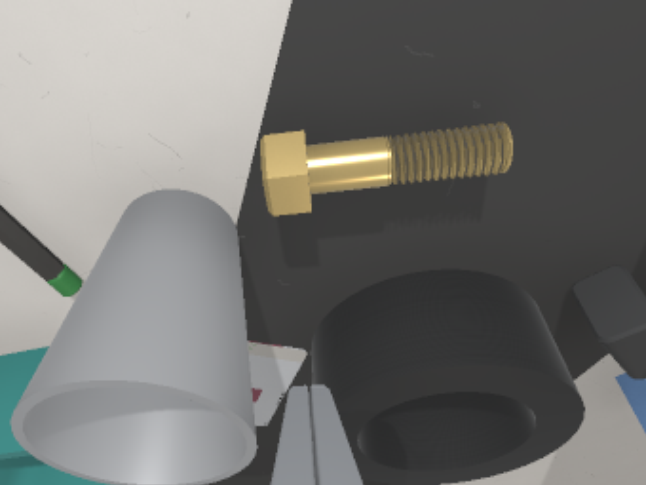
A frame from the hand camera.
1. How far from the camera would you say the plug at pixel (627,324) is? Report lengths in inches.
around 8.0 inches
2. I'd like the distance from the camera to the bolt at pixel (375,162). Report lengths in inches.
around 6.1 inches
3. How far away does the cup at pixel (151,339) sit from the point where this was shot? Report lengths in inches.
around 4.7 inches
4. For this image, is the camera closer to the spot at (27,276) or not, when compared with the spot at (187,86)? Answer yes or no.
no
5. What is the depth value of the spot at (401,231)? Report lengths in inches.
around 7.9 inches
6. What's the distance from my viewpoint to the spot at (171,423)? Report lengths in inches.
around 6.4 inches
